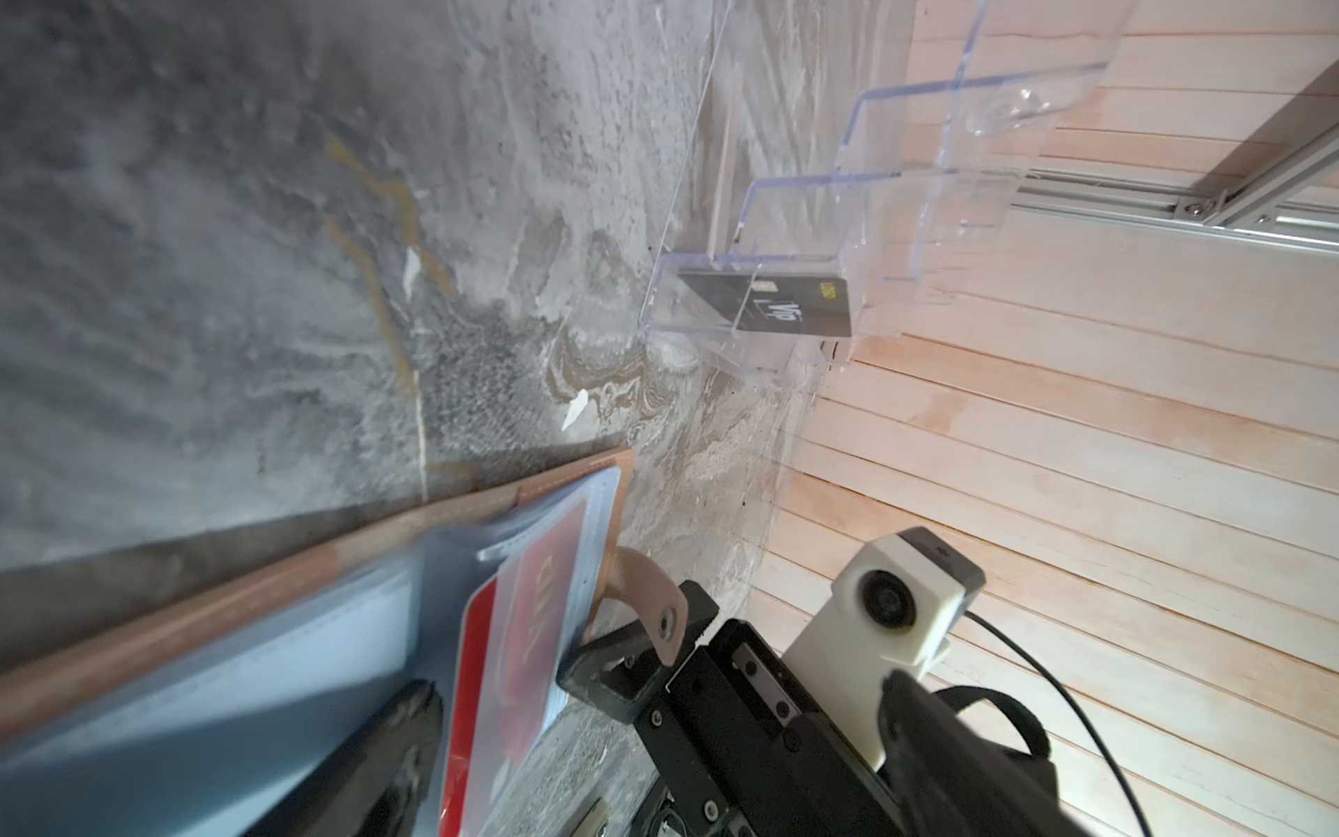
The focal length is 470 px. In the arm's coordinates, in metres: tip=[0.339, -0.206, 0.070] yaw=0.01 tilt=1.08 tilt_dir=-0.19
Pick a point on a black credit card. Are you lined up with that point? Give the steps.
Black credit card: pixel (797, 298)
Going straight down, the gripper lands at: (500, 602)
Gap right in the image ~ 0.118 m
Gap up in the image ~ 0.034 m
Image right, in the arm's axes = (cos(yaw), sin(yaw)) = (cos(0.01), sin(0.01)) = (1.000, 0.010)
Image up, in the arm's axes = (-sin(yaw), cos(yaw)) = (-0.010, 1.000)
Move = gap right * image right + gap up * image up = 0.118 * (1.000, 0.010) + 0.034 * (-0.010, 1.000) = (0.118, 0.035) m
New position = tip + move = (0.339, -0.206) + (0.118, 0.035) = (0.457, -0.171) m
Length of the move = sqrt(0.118**2 + 0.035**2) = 0.123 m
Lined up (within 0.02 m)? 0.123 >= 0.02, so no
